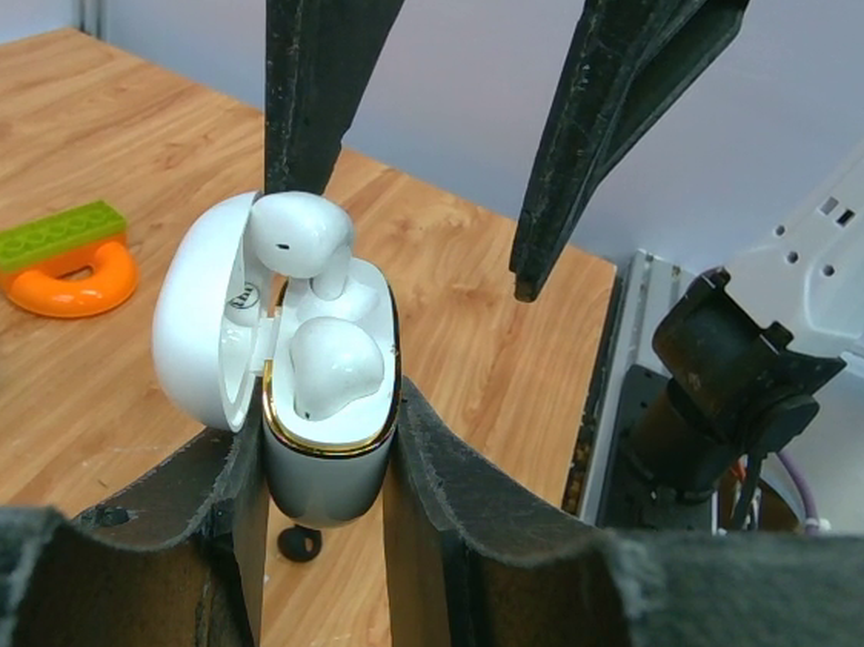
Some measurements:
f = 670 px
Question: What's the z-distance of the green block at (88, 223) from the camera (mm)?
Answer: 480 millimeters

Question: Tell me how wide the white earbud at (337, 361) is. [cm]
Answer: 1.4 centimeters

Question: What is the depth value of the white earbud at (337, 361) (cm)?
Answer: 10.3 centimeters

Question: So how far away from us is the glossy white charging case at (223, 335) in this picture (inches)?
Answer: 4.1 inches

